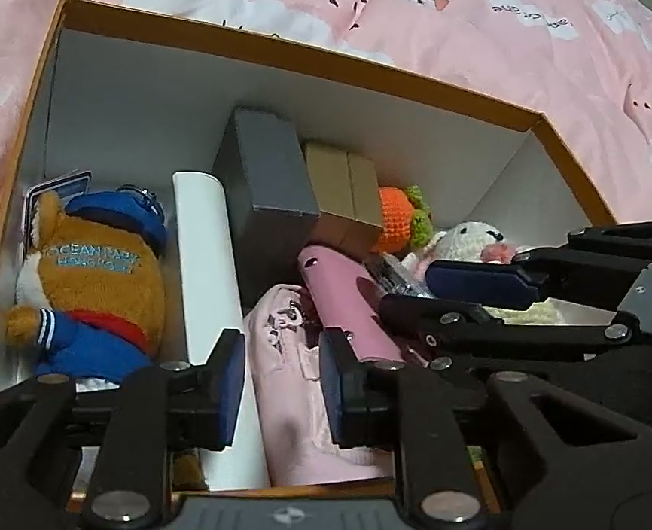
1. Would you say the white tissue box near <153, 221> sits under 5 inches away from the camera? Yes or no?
I can't see the white tissue box here.
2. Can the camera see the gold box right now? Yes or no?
Yes.
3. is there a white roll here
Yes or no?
Yes.
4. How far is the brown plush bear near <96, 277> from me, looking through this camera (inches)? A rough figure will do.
About 8 inches.
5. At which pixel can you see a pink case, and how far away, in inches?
<345, 300>, 9 inches
